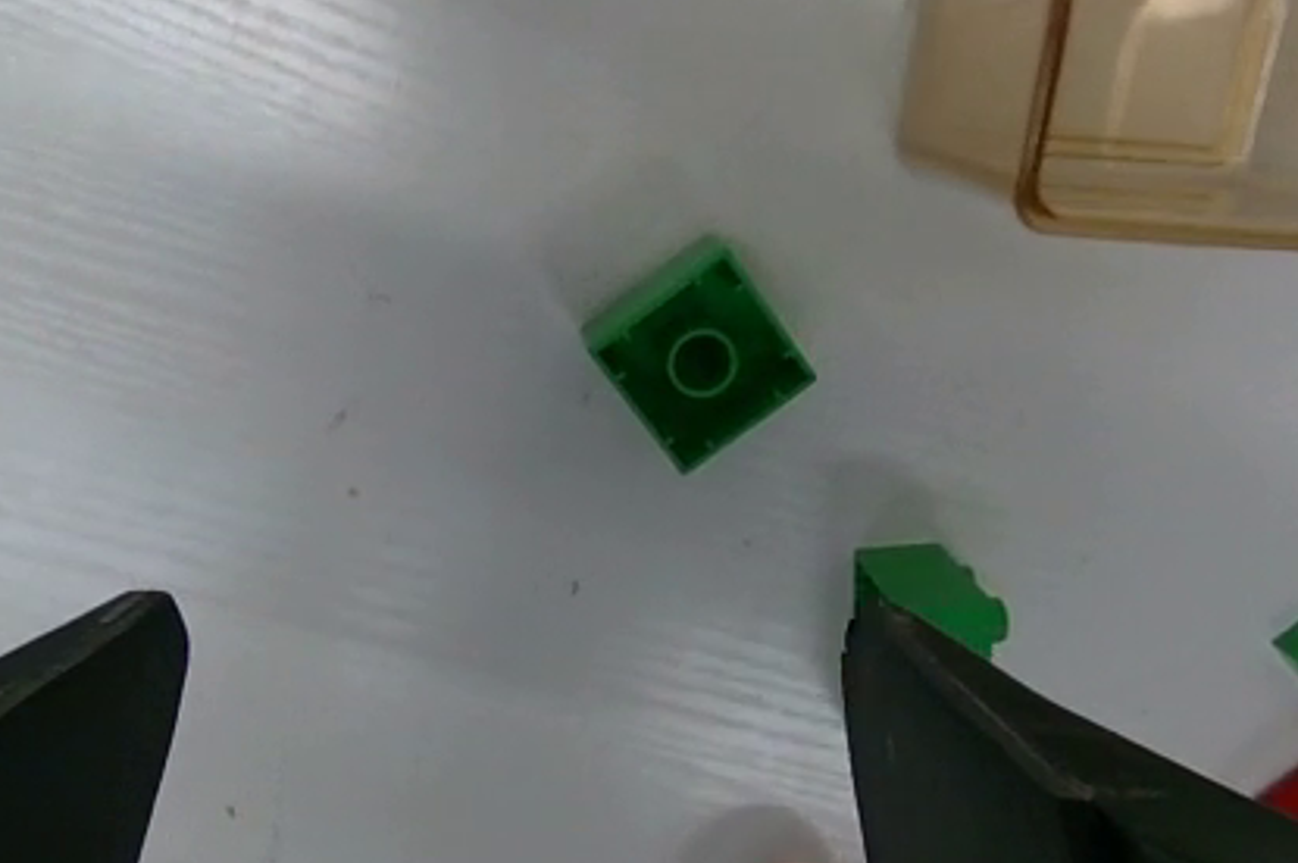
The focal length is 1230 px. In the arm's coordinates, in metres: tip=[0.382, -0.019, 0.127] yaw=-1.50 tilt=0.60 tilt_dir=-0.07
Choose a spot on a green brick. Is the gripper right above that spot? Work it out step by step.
Green brick: pixel (689, 342)
Where the gripper would land: (465, 422)
Gap right in the image ≈ 0.042 m
Gap up in the image ≈ 0.020 m
Image right, in the arm's axes = (cos(yaw), sin(yaw)) = (cos(-1.50), sin(-1.50)) = (0.071, -0.997)
Image up, in the arm's axes = (-sin(yaw), cos(yaw)) = (0.997, 0.071)
Move = gap right * image right + gap up * image up = 0.042 * (0.071, -0.997) + 0.020 * (0.997, 0.071) = (0.023, -0.040) m
Target = tip + move = (0.382, -0.019) + (0.023, -0.040) = (0.405, -0.059) m
Length of the move = sqrt(0.023^2 + (-0.040)^2) = 0.046 m
Lined up (within 0.02 m)? 0.046 >= 0.02, so no
